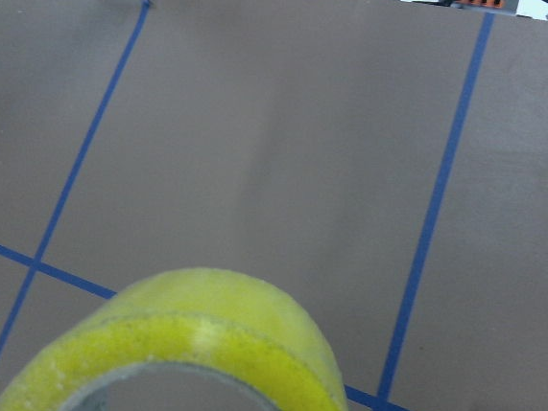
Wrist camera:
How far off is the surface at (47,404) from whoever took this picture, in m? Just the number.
0.107

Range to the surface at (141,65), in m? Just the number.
0.544

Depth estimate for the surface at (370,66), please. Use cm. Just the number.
46.6

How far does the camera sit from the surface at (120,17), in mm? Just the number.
574

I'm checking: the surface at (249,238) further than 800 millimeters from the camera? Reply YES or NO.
NO

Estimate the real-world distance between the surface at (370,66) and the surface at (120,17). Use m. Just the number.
0.332

